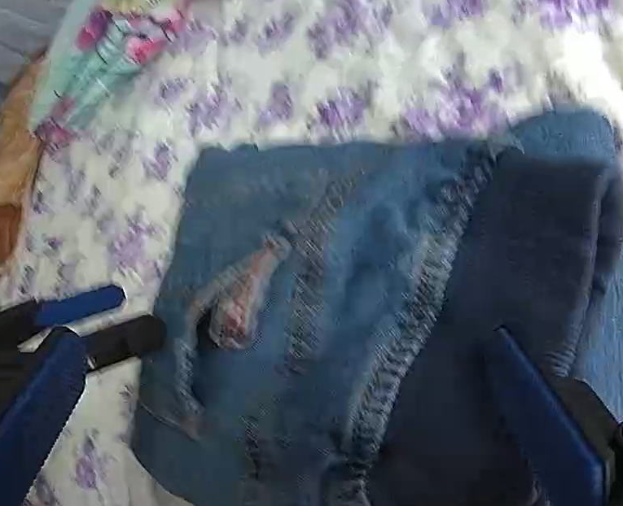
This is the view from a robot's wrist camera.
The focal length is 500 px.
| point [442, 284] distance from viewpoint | 14.0cm |
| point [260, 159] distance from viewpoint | 23.5cm |
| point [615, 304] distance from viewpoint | 13.3cm |
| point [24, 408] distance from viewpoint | 8.1cm |
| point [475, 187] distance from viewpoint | 14.8cm |
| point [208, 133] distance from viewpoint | 43.9cm |
